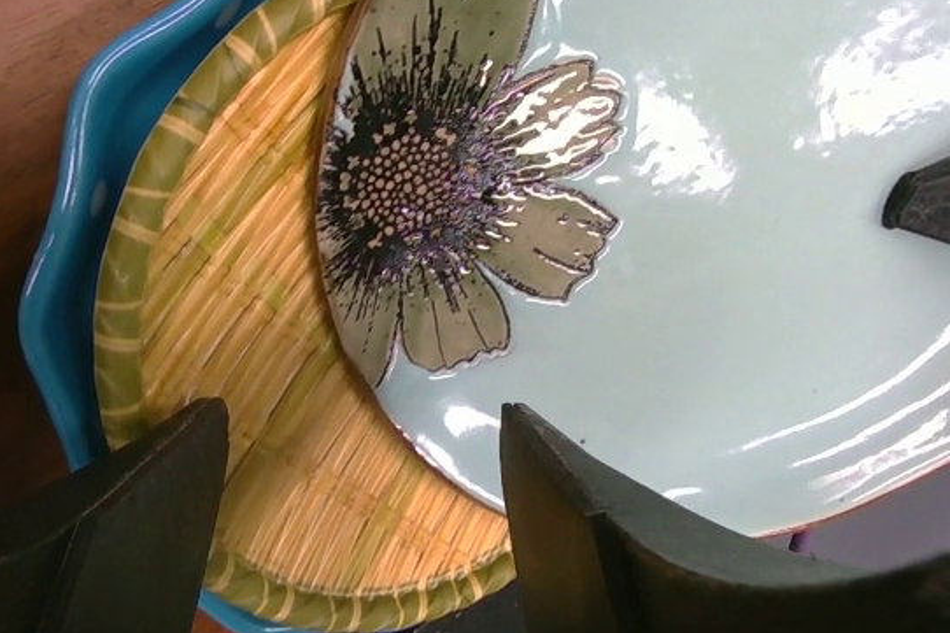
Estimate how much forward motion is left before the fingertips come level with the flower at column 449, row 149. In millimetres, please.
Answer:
51
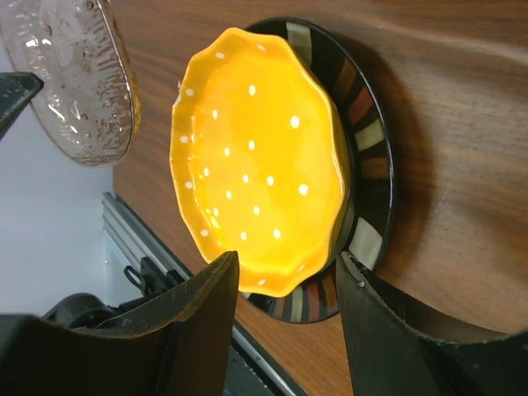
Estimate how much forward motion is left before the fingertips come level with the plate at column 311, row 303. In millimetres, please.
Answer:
32
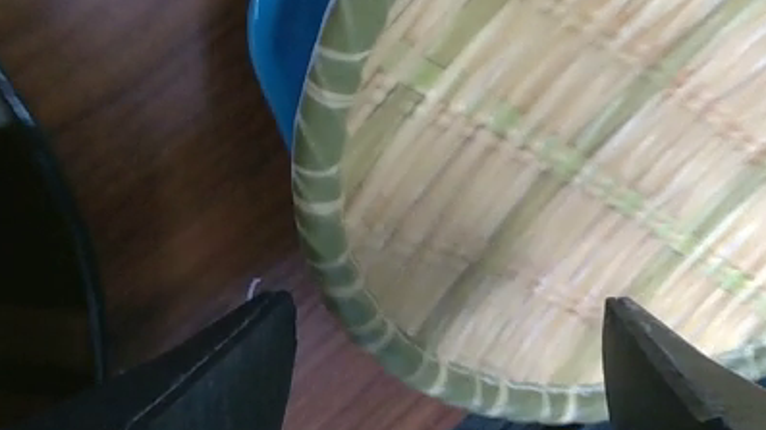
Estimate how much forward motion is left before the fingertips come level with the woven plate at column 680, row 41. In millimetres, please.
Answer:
35
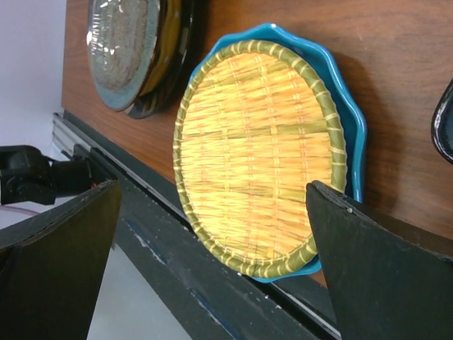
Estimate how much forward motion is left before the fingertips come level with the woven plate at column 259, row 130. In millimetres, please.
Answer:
89
